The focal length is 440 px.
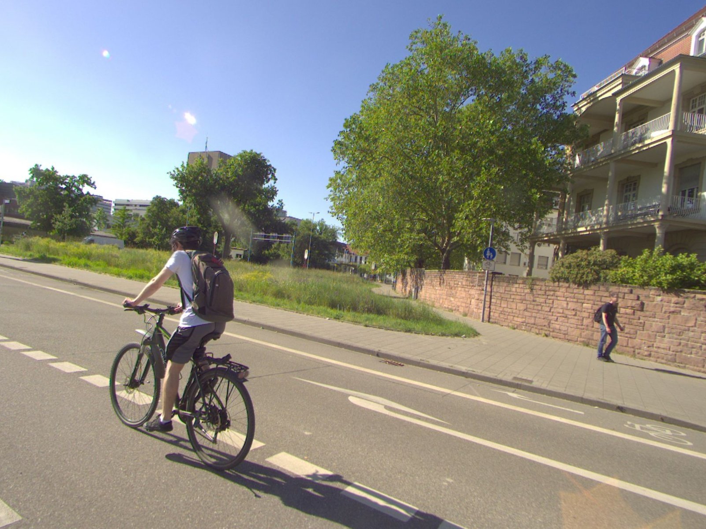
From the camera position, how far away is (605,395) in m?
8.13

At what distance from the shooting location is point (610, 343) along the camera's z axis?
40.8 ft

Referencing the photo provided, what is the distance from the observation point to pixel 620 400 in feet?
25.8

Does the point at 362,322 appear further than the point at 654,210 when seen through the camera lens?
No

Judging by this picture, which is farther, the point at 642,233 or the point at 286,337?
the point at 642,233

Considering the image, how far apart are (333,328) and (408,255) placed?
83.9 feet

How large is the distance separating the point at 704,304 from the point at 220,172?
34.2m

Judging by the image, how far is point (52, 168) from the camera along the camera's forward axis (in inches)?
2690

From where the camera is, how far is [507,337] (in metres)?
15.4

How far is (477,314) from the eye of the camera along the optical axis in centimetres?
2139

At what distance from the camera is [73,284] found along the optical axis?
52.6ft

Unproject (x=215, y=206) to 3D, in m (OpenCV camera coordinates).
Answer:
(-12.27, -4.99, 38.57)

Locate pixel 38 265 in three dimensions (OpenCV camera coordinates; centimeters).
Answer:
(-1584, 3, 2124)

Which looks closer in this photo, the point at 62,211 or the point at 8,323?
the point at 8,323

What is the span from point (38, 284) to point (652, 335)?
2016cm

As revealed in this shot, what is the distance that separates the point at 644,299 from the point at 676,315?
3.15 ft

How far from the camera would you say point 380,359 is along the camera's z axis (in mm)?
9361

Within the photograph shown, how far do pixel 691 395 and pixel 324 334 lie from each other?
800cm

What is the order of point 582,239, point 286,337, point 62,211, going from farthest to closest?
point 62,211 > point 582,239 > point 286,337

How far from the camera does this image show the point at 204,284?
3197 millimetres

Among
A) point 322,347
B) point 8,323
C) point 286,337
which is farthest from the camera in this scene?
point 286,337

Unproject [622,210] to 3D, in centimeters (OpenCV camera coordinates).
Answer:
(1879, -363, 3142)

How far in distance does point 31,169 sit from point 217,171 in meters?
41.5
